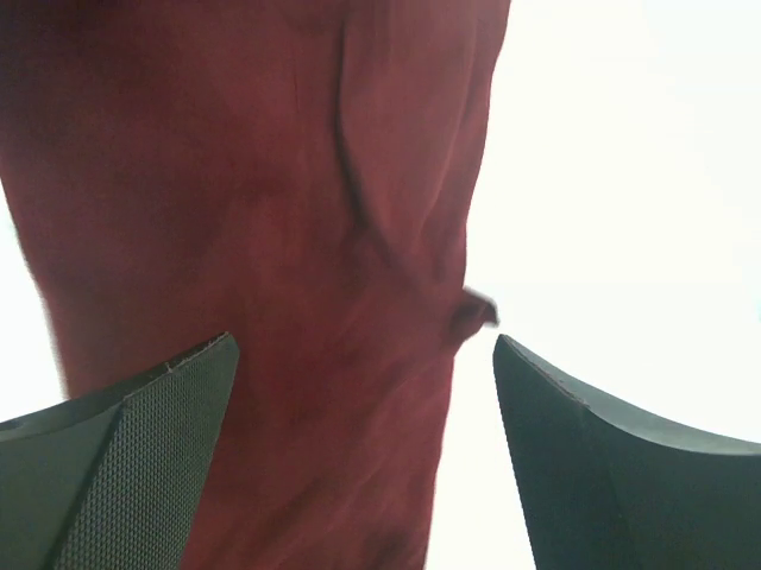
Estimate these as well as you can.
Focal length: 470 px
How far does the maroon t-shirt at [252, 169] sit to either side of the jaws? [inches]
=> 1.7 in left
Tell me the along-axis distance from the gripper's tips to the maroon t-shirt. [inches]
=> 2.7 in
